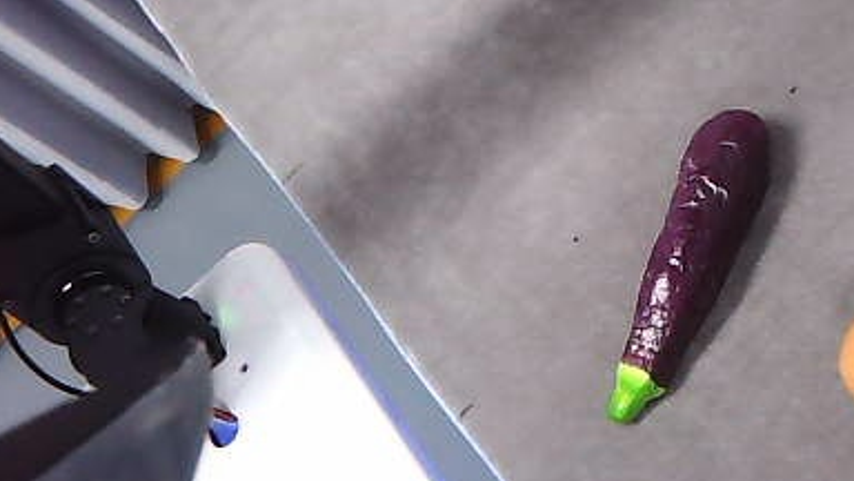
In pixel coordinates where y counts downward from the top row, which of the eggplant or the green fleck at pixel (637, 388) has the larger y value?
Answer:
the green fleck
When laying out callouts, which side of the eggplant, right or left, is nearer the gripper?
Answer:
left
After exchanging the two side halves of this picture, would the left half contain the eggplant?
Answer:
yes
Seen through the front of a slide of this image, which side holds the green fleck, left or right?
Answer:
right
